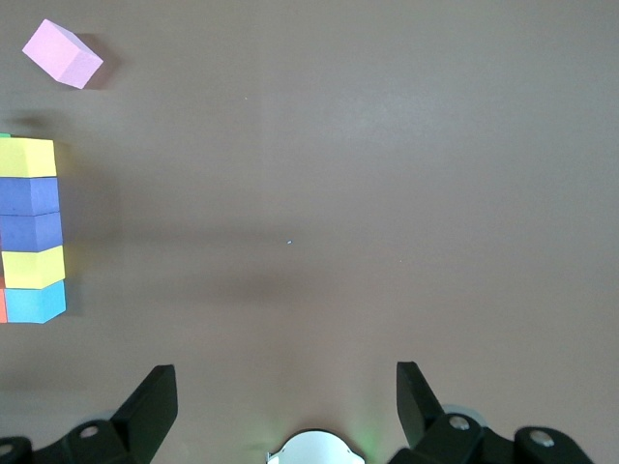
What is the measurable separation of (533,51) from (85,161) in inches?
29.56

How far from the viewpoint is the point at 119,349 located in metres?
0.697

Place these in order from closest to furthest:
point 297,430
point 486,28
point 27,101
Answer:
point 486,28 → point 27,101 → point 297,430

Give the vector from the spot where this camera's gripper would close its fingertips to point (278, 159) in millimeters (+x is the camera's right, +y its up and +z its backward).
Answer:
(-45, 182, -459)

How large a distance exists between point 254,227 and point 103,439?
551 millimetres

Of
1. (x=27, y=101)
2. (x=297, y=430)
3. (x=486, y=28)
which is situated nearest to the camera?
(x=486, y=28)

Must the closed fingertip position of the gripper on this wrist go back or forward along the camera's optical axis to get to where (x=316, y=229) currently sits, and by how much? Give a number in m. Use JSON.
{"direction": "forward", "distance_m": 0.480}

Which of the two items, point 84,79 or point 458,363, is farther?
point 458,363

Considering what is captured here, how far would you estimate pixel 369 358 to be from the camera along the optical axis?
0.687 metres

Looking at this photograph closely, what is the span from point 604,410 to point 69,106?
1.096 meters

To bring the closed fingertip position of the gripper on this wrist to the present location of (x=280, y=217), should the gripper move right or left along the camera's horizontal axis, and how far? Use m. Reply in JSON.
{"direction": "left", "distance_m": 0.044}

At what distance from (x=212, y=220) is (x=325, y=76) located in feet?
0.995

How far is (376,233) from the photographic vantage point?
2.106 ft

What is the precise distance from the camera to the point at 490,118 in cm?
60.1

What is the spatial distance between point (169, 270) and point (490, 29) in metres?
0.660

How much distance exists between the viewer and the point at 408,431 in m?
0.132

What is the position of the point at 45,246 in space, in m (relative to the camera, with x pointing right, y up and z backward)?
(-0.443, -0.022, -0.618)

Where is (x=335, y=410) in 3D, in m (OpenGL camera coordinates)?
(0.044, -0.337, -0.710)

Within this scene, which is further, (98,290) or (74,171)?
(98,290)

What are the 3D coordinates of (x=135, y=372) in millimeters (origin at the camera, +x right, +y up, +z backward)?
(-334, -264, -705)

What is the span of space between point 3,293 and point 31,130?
275 mm

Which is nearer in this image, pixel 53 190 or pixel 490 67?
pixel 490 67

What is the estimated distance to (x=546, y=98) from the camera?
1.943 feet

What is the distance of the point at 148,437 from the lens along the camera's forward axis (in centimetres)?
12.5

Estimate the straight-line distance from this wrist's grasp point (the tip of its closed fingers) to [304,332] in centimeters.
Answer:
53.0

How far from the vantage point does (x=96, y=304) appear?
68.1 centimetres

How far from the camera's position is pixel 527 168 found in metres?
0.614
